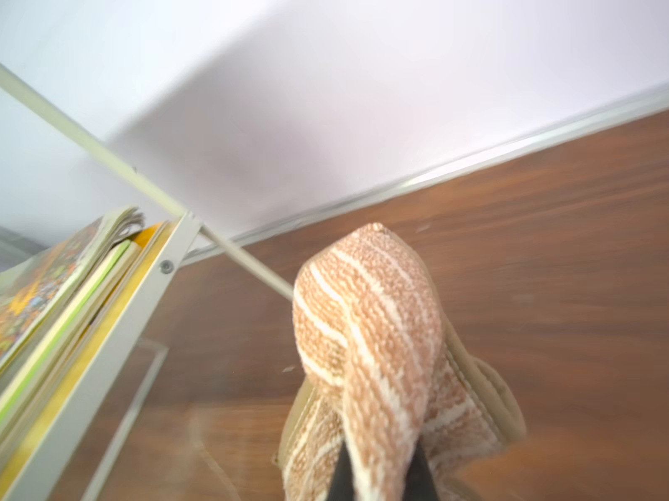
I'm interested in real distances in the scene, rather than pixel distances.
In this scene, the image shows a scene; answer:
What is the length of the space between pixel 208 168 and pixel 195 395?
0.275 m

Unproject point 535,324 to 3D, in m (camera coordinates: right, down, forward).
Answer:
(0.154, 0.052, 0.200)

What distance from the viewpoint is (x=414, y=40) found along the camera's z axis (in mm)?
261

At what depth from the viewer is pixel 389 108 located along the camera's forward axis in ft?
1.026

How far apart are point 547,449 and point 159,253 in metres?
0.260

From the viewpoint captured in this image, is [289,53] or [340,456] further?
[289,53]

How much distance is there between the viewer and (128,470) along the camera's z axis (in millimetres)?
338

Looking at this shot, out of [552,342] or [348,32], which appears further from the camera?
[348,32]

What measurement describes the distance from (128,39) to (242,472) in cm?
40.9

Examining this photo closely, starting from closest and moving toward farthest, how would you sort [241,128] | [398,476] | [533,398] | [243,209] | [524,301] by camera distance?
[398,476]
[533,398]
[524,301]
[241,128]
[243,209]

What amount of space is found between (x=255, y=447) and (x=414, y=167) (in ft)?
1.111

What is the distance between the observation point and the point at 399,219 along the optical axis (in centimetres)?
34.2

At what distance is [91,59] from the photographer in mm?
331

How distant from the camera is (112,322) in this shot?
0.156 m

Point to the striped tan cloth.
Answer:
(371, 312)

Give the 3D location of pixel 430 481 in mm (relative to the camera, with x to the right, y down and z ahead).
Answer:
(21, 47, 59)

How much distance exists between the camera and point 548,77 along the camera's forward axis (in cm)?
25.6

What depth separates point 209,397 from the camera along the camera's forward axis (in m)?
0.336
